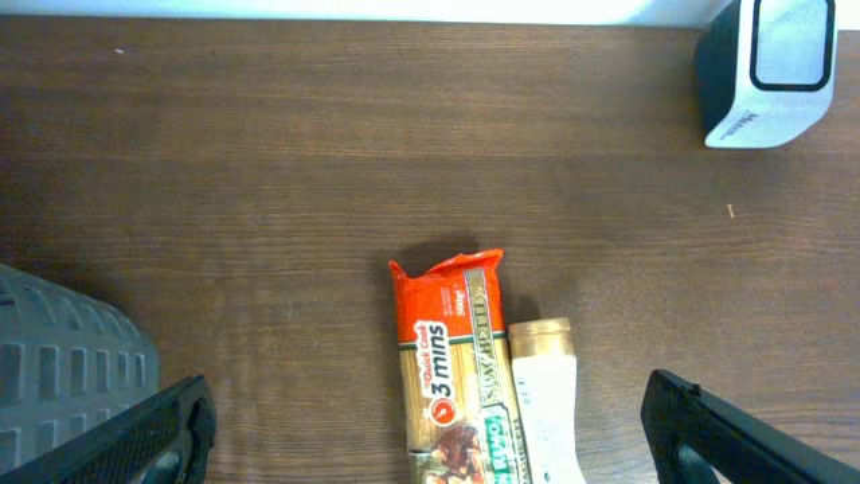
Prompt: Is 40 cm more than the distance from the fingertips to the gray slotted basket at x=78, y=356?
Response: yep

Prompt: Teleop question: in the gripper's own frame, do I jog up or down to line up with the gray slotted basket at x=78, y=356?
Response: down

